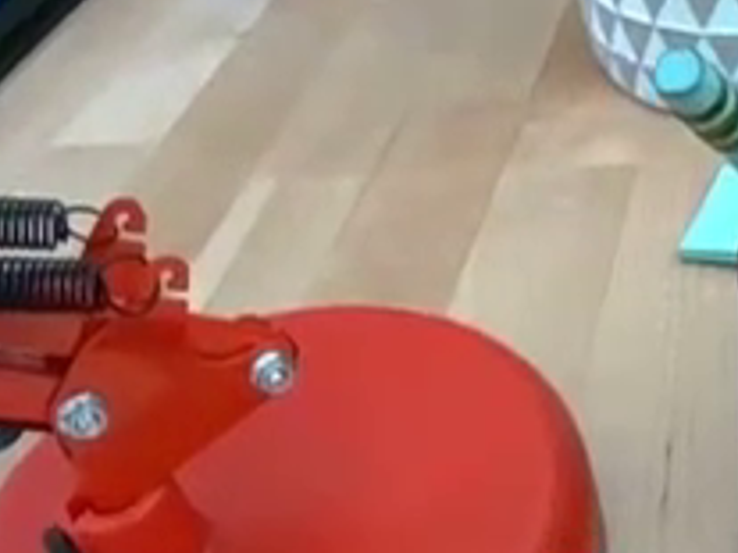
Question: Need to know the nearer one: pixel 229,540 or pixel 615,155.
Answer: pixel 229,540

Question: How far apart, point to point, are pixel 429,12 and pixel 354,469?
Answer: 11.6 inches

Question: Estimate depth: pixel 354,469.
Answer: 10.4 inches

